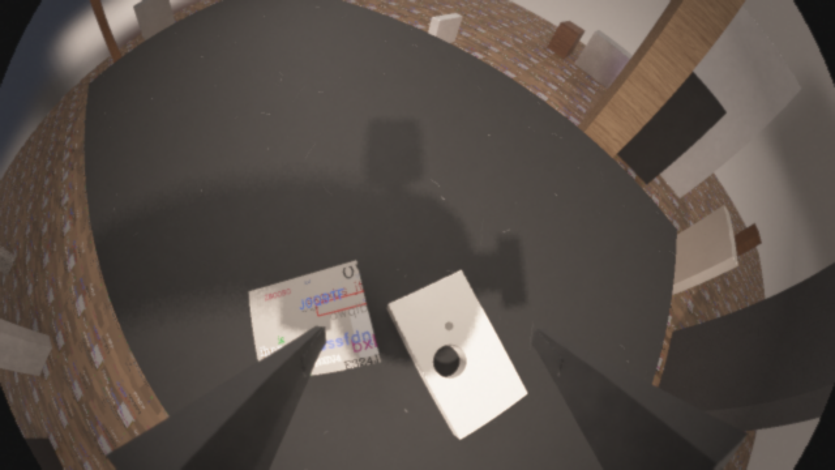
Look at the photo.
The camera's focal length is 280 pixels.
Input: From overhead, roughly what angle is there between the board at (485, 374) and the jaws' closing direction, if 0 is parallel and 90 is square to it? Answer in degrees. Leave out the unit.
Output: 62
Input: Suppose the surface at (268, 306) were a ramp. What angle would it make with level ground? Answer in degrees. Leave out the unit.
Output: 16
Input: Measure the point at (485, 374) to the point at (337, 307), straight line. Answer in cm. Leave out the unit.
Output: 9.6
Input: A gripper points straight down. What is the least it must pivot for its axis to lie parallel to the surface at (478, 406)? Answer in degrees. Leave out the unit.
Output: 90
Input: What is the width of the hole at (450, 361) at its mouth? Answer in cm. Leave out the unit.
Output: 2.1
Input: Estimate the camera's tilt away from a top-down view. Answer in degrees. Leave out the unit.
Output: 27
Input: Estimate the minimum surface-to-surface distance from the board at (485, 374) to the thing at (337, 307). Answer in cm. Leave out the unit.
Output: 1.3
